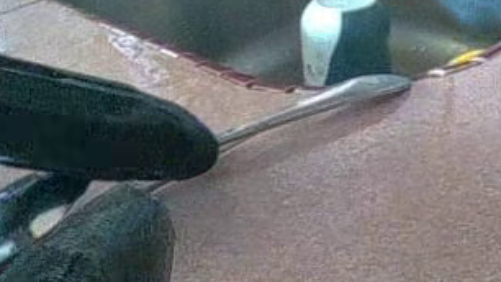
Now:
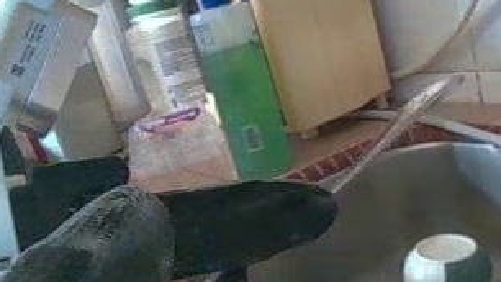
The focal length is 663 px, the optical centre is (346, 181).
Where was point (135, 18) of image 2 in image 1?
out of view
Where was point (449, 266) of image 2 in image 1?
[345, 15]
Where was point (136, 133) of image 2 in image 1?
out of view
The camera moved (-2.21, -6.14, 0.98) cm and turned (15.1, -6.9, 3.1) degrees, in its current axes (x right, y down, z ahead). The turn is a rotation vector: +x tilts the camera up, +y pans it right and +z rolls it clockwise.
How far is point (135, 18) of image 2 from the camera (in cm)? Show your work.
Same point in image 1: out of view, so can't triangulate
Estimated depth ≈ 95.2 cm
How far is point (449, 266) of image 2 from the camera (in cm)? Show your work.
Same point in image 1: (345, 15)
Lens distortion: small
Without the rotation = (345, 15) rotated by (-15.1, 6.9, -3.1) degrees = (420, 191)
Disparity in y = 191 - 266 = -75 px
Pixels from centre = 191 - 181 = 10 px
Depth = (focal length * move down - pixels from centre * move ahead) / disparity = (663 * (-6.14) - 10 * 0.98) / (-75) = (-4070.82 - 9.8) / (-75) = -4080.62 / (-75) = 54.4 cm
